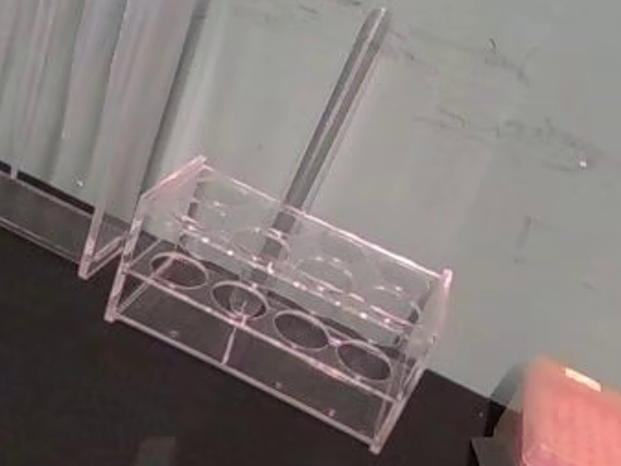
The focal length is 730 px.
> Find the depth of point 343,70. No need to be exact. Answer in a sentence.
From where the picture was taken, point 343,70 is about 39cm away.
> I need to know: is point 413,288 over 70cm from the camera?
No.
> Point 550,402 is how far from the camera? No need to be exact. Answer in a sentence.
Along the camera's viewing axis, point 550,402 is 36cm out.
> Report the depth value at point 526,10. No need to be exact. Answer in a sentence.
The z-distance from the camera to point 526,10 is 35cm.
